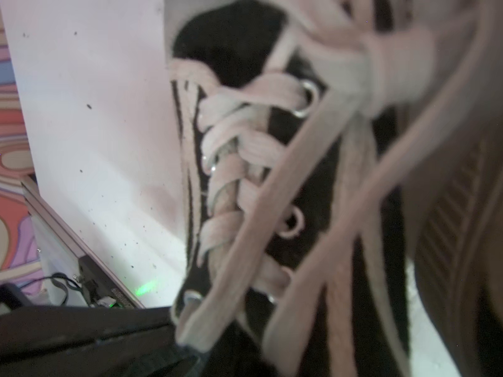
Q: How far must the jaws travel forward to reach the level of the green light at pixel 148,286?
A: 10.2 centimetres
Q: Is the green light at pixel 148,286 to your left, gripper-wise? Reply YES or NO.
A: YES
